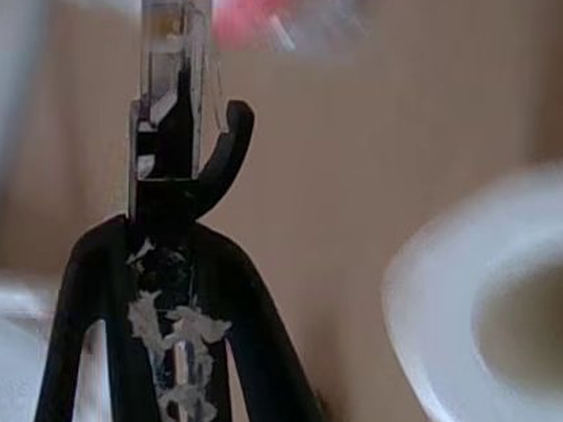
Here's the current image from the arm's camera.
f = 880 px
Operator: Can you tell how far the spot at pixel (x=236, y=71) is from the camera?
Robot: It's 41.8 cm away.
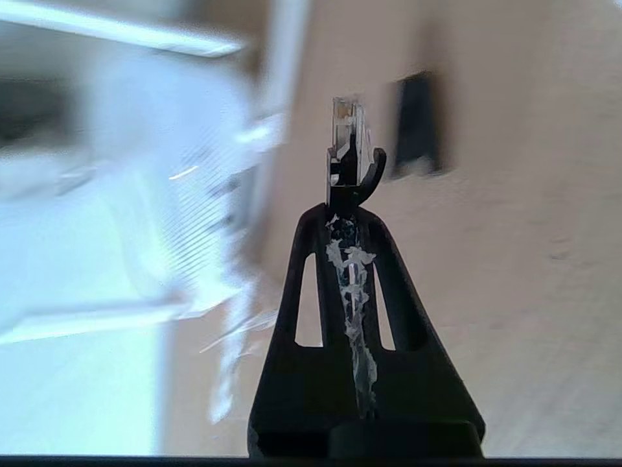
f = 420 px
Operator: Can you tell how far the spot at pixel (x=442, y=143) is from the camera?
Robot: It's 25.4 cm away.
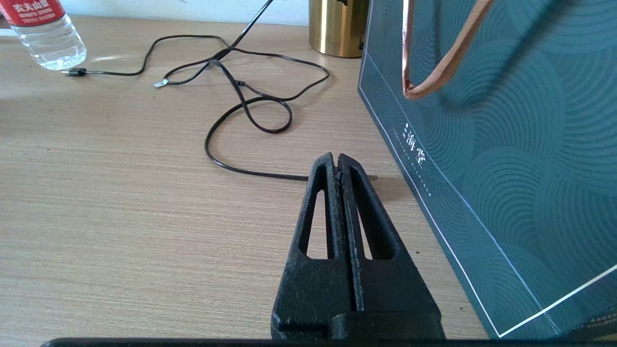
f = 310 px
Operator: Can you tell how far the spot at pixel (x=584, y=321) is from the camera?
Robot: It's 13.0 cm away.
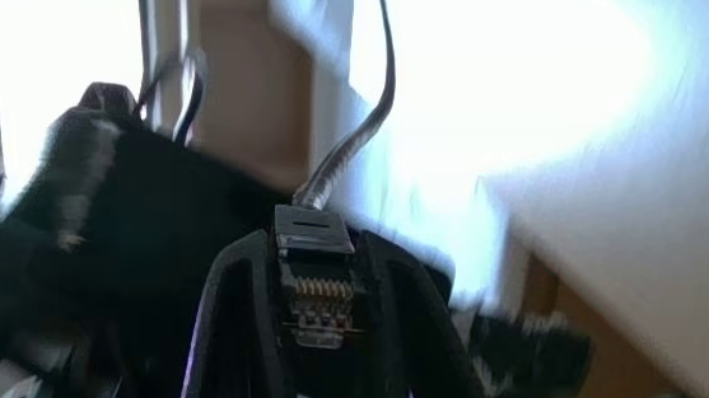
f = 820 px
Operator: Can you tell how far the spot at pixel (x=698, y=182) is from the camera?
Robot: It's 52.8 cm away.
